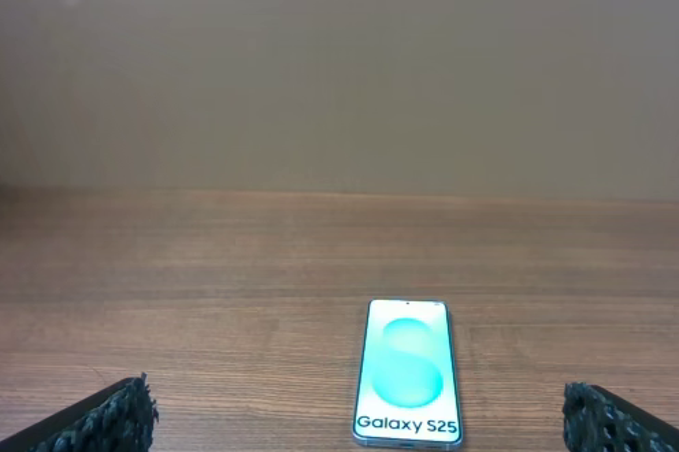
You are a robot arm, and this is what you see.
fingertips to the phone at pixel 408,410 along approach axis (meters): 0.147
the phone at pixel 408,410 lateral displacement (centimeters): right 2.8
